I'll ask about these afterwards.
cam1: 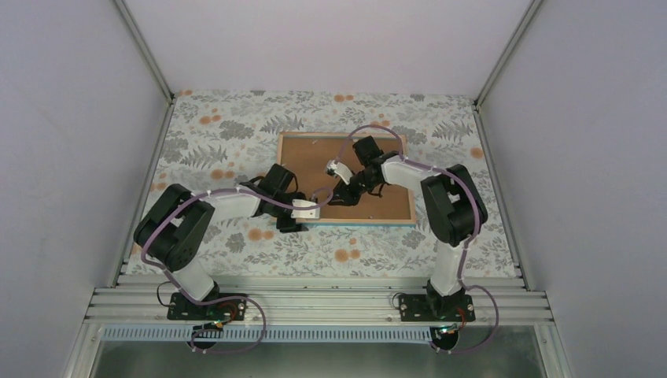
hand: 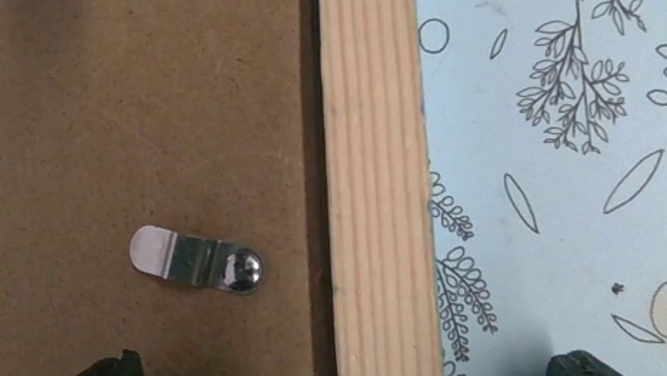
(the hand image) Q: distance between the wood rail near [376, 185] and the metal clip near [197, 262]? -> 3.1 cm
